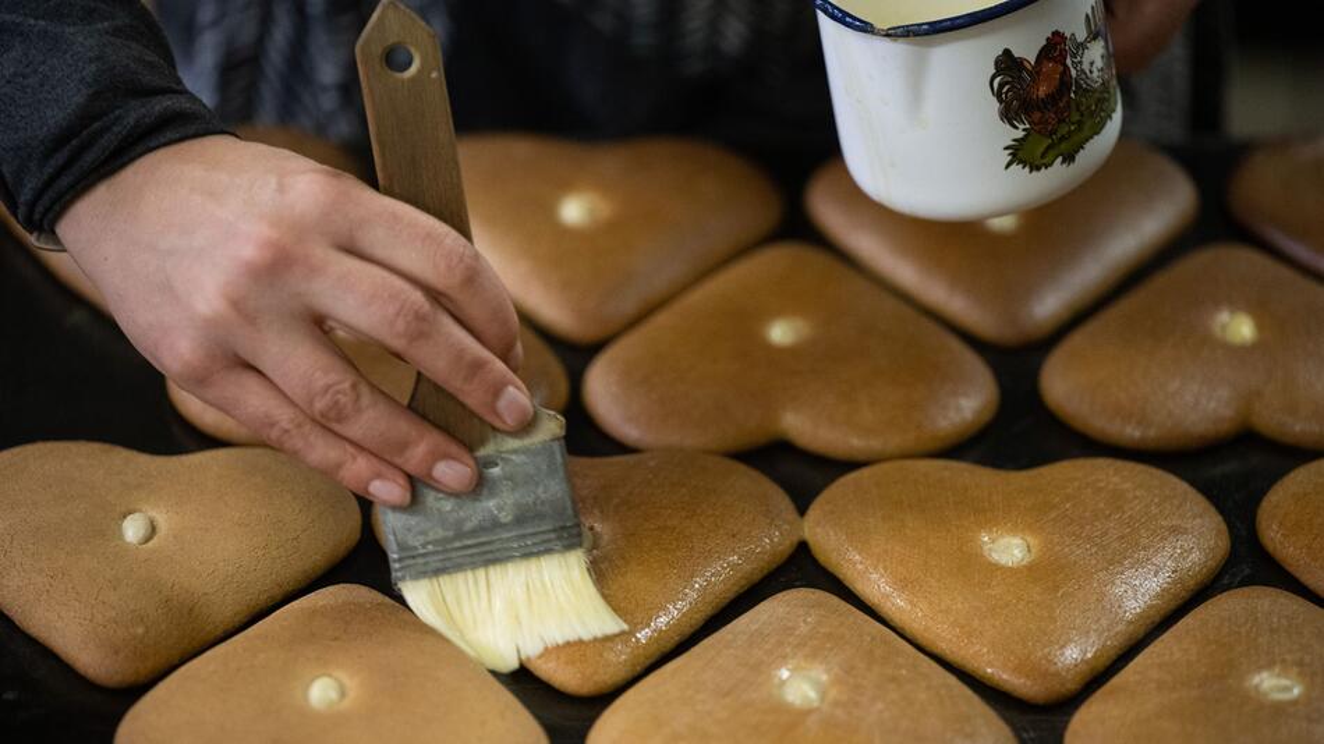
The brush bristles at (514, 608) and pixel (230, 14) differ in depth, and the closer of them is the brush bristles at (514, 608).
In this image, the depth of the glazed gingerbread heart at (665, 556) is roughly 72 cm.
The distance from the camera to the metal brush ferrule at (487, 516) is 69 cm.
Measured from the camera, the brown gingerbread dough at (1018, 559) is 71 cm away.
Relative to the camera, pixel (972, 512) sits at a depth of 73 cm.
